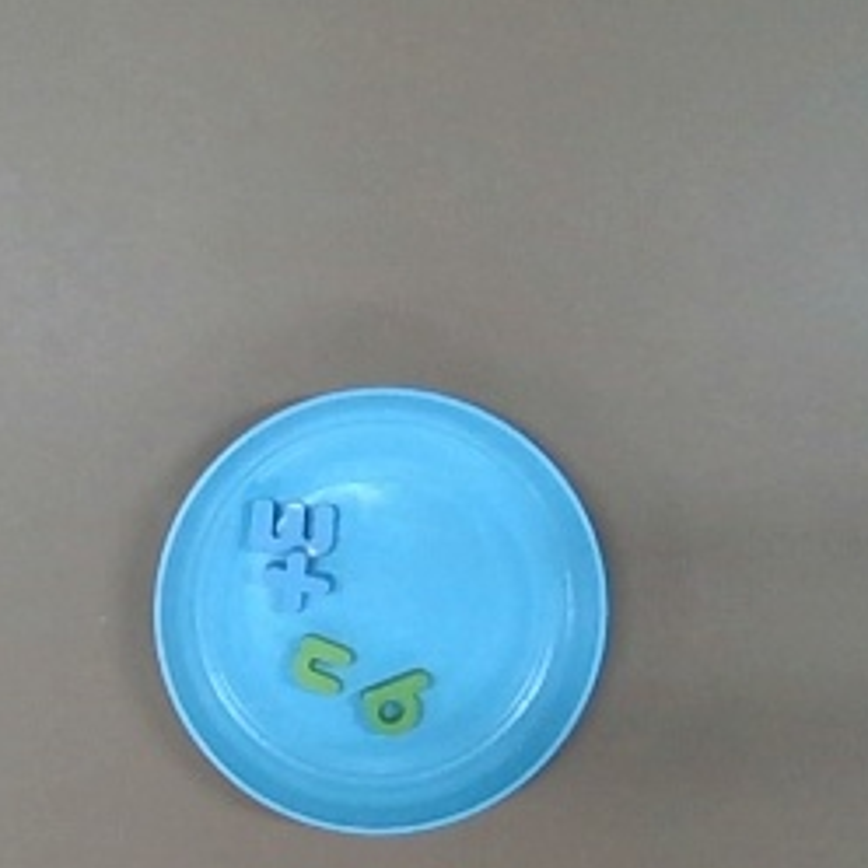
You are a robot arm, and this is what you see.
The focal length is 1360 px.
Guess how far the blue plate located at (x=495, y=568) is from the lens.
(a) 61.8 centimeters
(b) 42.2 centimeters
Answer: a
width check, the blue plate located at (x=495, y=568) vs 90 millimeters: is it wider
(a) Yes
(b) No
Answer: a
